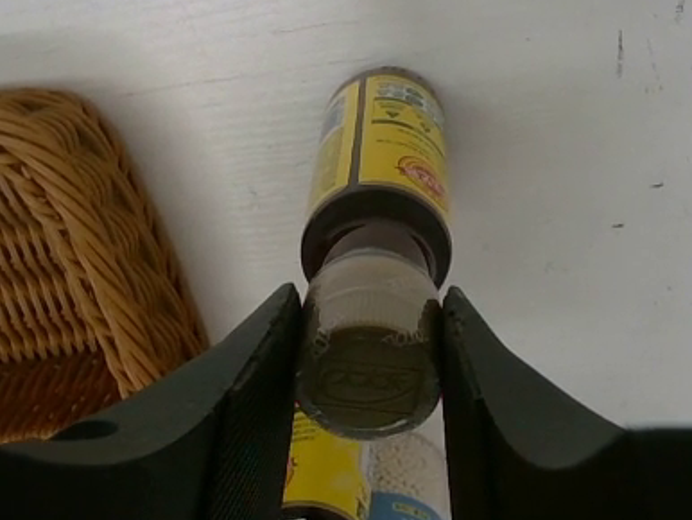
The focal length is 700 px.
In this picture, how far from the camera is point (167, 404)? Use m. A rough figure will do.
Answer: 0.09 m.
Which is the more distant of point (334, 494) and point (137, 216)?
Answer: Point (137, 216).
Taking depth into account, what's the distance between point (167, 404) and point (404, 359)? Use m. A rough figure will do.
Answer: 0.05 m.
